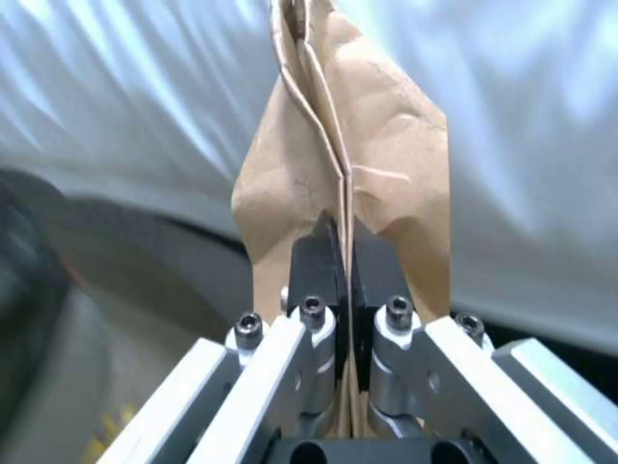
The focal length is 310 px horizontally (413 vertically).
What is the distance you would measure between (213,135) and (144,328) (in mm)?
460

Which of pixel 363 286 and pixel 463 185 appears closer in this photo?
pixel 363 286

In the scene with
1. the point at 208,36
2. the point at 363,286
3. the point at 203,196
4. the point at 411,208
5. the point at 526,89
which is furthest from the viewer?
the point at 203,196

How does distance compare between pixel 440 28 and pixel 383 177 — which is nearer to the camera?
pixel 383 177

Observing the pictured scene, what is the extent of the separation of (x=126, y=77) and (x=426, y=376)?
0.332 m

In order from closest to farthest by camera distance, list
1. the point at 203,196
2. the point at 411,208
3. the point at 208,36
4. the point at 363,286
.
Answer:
the point at 363,286 < the point at 411,208 < the point at 208,36 < the point at 203,196

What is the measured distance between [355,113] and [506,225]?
0.424 ft

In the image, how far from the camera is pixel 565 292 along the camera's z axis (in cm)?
22.0

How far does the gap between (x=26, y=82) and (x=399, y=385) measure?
1.528ft

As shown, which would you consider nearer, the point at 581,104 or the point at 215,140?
the point at 581,104

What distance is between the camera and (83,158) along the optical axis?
384mm

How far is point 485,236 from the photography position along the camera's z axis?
0.723 feet

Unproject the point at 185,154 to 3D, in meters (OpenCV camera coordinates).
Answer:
(-0.126, -0.057, 0.314)

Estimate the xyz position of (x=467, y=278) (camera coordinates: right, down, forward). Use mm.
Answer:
(123, 28, 246)

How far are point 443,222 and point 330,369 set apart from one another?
0.087 m

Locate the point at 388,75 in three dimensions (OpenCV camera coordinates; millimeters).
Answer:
(38, -57, 154)

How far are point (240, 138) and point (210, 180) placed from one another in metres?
0.059

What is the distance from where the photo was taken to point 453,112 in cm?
19.7

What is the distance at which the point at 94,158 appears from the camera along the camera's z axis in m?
0.376

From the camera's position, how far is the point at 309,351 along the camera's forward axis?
0.087 meters

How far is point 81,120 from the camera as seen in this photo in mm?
349

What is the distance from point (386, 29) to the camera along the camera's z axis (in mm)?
199

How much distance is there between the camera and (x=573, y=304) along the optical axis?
0.727 ft
